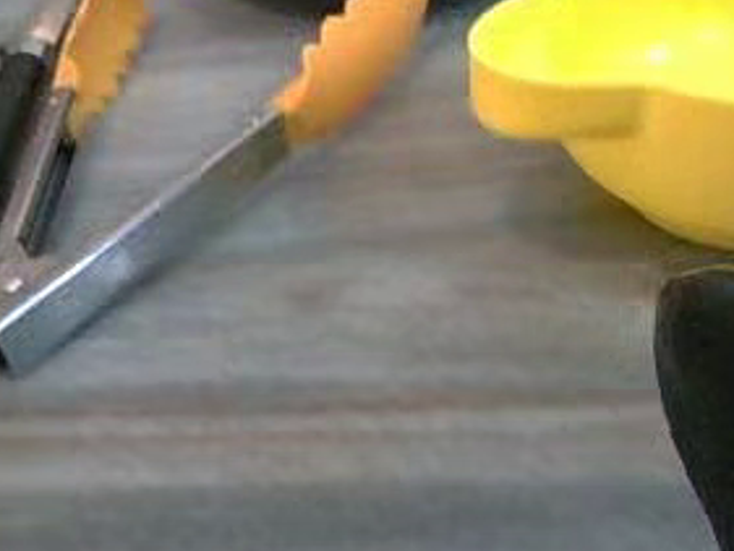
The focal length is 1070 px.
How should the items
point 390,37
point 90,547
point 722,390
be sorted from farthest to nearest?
point 390,37 > point 90,547 > point 722,390

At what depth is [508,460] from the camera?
22.0cm

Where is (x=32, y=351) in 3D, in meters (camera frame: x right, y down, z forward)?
(-0.080, 0.018, 0.248)

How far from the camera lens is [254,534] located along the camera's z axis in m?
0.21

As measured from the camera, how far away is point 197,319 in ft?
0.85

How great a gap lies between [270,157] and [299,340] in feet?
0.21

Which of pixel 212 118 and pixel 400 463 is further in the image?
pixel 212 118

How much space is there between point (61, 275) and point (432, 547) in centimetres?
10.9

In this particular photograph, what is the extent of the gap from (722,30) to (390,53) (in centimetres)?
9.3

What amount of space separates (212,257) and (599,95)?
4.20 inches

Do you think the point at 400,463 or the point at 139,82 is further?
the point at 139,82

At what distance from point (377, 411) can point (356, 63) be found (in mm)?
117

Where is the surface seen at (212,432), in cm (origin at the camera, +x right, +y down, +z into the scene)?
(-3.4, 3.4, 23.2)

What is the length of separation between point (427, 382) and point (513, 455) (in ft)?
0.09

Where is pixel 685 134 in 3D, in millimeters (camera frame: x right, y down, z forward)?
(65, -30, 227)

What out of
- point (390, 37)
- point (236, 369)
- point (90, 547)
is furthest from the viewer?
point (390, 37)

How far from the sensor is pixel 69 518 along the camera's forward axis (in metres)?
0.22

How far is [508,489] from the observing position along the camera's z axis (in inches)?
8.46

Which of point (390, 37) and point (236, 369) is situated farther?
point (390, 37)

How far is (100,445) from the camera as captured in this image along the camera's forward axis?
0.756 ft

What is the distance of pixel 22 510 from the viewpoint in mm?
218

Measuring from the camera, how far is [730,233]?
0.25 meters

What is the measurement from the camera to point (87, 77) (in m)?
0.33
